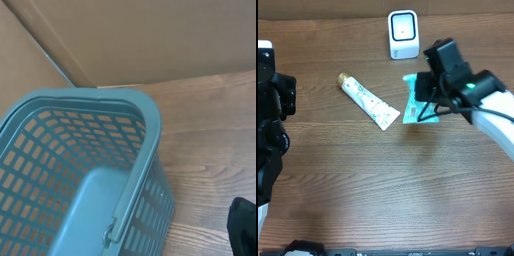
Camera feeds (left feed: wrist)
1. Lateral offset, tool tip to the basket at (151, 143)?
right: 5.2 cm
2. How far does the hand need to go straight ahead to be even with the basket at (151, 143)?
14.0 cm
